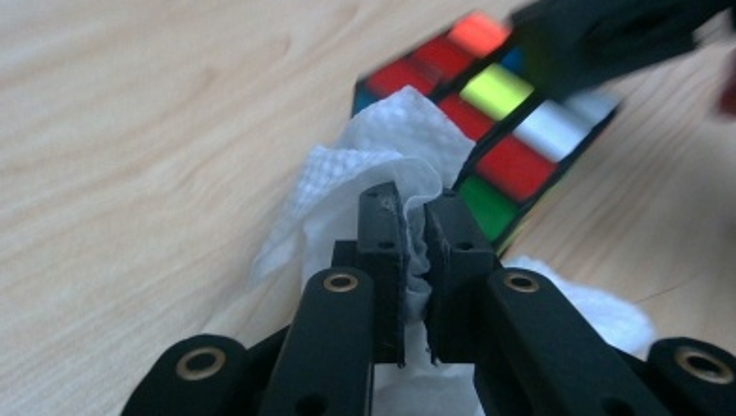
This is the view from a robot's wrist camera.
Q1. depth of point <529, 224>
Answer in inches.
A1. 6.3

Q2. So how far away from us is point <309, 209> in this picture in inches?
A2. 3.6

Q3. distance camera the cube @ <497, 121>
Answer in inches. Write not visible for anything that's not in the picture.
A3. 4.2

Q4. Tell me the distance between point <337, 281> and the white wipe @ <384, 153>. Answer in inches. Write not visible for anything that's not in the picture.
A4. 1.2

